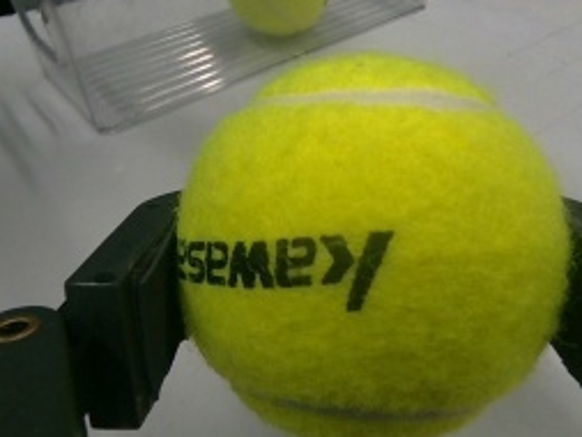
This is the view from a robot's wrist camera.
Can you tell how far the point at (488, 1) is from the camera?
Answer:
360 mm
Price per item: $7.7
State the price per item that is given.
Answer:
$7.7 per item
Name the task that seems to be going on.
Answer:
Gripping a ball
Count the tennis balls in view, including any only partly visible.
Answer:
Two tennis balls
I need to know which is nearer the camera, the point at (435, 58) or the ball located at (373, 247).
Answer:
the ball located at (373, 247)
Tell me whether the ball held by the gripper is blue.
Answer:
No, the ball held by the gripper is yellow.
